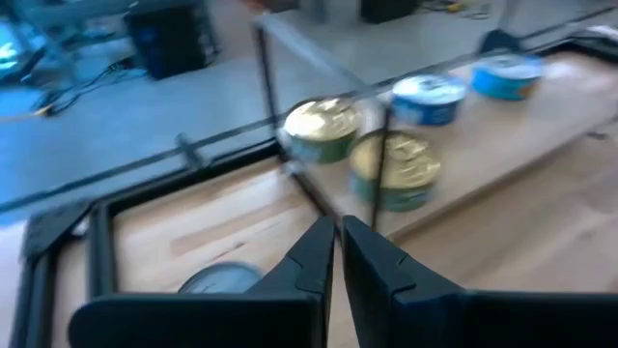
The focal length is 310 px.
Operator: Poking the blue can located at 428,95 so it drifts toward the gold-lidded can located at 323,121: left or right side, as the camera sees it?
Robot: right
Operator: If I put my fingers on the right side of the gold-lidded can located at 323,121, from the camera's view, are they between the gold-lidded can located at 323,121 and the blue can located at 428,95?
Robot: yes
